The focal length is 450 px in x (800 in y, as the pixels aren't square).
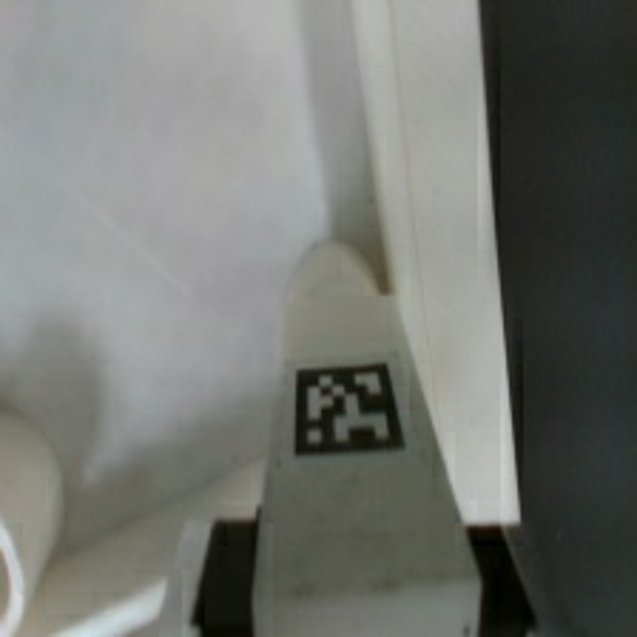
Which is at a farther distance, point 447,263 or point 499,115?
point 499,115

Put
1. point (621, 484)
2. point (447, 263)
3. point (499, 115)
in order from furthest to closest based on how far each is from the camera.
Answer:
point (621, 484)
point (499, 115)
point (447, 263)

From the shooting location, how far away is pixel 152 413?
15.5 centimetres

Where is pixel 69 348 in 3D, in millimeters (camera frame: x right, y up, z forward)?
(-84, -6, 149)

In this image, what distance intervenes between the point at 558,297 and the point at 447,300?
57 millimetres

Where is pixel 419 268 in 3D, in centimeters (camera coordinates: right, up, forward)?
(2.6, 0.7, 12.2)

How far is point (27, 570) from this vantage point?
126mm

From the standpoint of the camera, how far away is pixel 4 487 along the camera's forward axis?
0.13 metres

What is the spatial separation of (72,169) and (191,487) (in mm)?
70

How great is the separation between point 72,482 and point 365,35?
0.13 m

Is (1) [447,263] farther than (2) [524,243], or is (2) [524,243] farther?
(2) [524,243]

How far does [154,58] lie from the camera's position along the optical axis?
13.3cm

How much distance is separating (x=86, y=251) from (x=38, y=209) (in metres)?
0.02

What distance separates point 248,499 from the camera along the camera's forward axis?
0.472 feet

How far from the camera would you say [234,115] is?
13.7 cm

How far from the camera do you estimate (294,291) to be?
14.5 cm

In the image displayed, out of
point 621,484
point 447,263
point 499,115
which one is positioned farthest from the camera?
point 621,484

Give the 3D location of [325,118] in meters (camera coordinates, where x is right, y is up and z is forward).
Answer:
(0.001, 0.034, 0.139)

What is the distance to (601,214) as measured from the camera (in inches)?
5.96

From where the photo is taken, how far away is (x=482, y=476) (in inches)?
5.34

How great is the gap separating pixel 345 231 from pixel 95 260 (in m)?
0.08

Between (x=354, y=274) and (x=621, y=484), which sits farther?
(x=621, y=484)

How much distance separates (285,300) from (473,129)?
0.07 m
